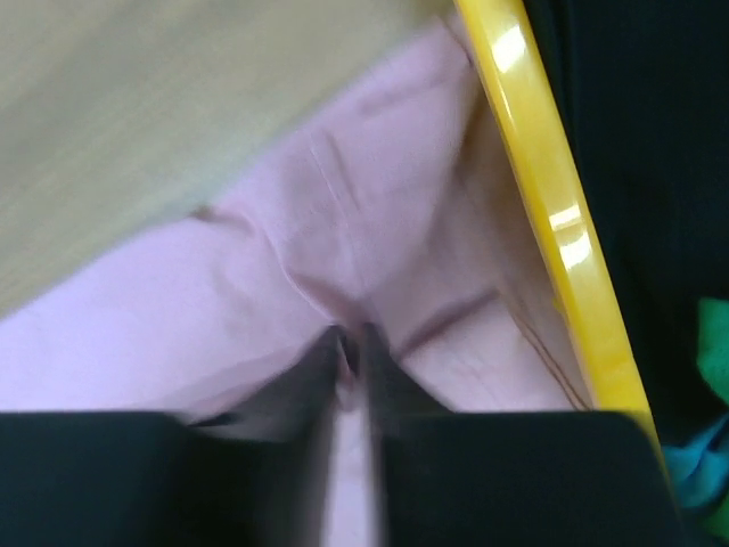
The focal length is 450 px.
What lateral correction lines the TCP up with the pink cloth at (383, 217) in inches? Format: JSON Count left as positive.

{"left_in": -0.5}

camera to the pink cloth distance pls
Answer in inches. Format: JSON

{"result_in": 6.7}

